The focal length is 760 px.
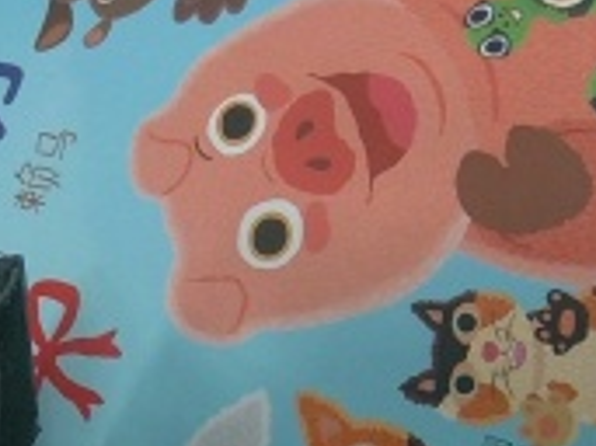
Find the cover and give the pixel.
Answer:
(301, 172)

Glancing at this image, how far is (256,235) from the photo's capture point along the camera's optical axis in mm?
95

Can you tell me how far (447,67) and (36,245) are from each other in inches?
2.46

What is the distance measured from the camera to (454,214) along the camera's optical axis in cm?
8.6

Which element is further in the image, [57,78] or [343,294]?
[57,78]

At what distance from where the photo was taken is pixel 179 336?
9.5 cm

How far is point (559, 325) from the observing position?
0.079 metres

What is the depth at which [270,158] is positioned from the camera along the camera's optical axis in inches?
3.82

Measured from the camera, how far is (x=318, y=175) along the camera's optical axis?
0.094m

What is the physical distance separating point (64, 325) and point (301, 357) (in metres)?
0.035

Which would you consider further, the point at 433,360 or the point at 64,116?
the point at 64,116

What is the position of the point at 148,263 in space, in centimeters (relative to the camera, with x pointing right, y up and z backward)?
(-2.0, -0.5, -9.9)

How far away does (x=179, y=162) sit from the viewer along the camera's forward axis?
102 mm

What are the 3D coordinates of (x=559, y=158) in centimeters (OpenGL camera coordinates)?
(2.8, 0.7, -8.4)

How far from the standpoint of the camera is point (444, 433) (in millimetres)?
80

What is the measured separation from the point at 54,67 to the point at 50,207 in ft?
0.081

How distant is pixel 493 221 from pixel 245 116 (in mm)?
35
